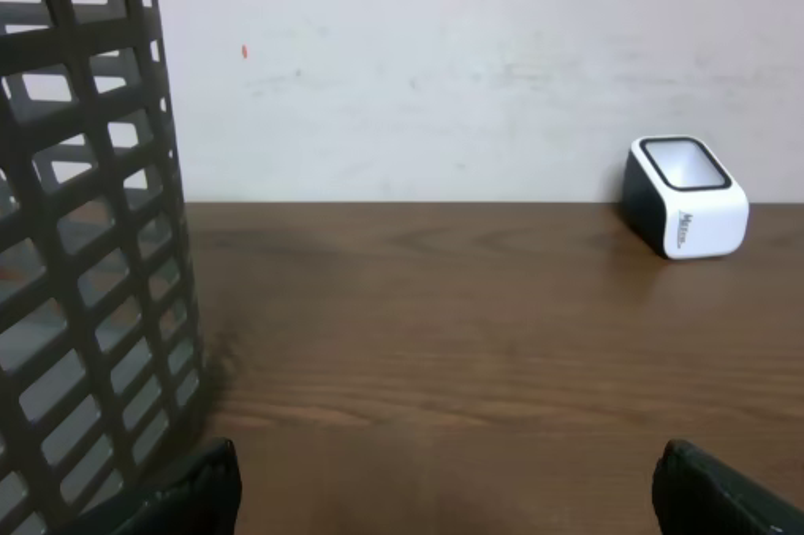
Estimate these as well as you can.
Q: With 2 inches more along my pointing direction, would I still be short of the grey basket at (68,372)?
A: Yes.
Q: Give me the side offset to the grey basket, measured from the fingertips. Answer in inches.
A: left by 5.3
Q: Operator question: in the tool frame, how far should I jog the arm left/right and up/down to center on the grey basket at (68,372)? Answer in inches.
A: left by 5.3 and down by 1.5
